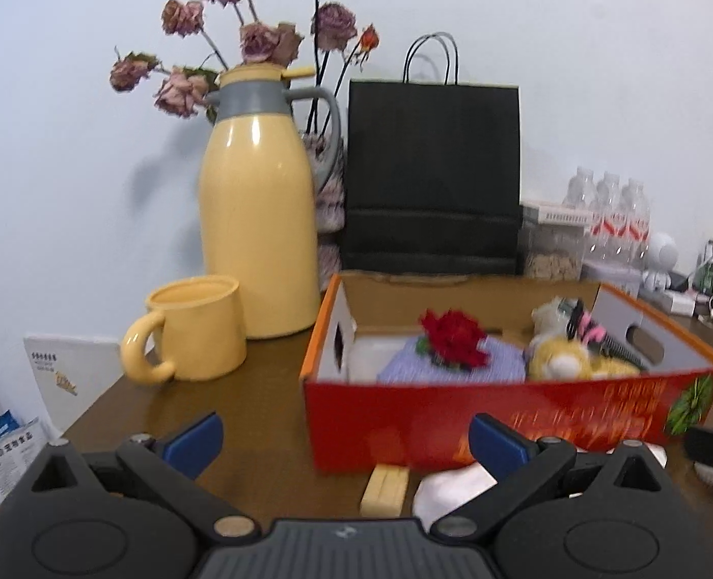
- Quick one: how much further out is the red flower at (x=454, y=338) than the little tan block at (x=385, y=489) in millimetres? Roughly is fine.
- About 74 mm.
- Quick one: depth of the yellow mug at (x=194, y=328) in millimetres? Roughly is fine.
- About 315 mm.
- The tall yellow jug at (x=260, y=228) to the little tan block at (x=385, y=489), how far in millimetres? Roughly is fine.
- About 292 mm.
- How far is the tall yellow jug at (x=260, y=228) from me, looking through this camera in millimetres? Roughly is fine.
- About 391 mm.
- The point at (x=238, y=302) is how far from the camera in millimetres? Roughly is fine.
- About 357 mm.
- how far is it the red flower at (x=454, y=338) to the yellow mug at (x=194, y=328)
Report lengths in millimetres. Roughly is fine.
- About 221 mm.
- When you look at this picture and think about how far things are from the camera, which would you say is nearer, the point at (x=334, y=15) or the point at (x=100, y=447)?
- The point at (x=100, y=447).
